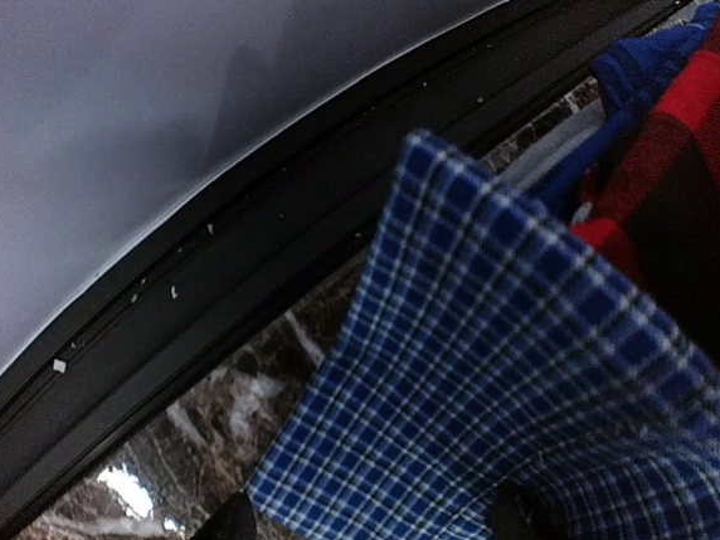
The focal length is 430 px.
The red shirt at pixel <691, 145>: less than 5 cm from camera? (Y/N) N
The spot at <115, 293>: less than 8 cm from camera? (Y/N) N
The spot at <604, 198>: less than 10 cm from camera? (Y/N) Y
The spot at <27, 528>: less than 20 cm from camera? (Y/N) Y
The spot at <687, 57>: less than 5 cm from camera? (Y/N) N
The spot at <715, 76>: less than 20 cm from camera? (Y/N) Y
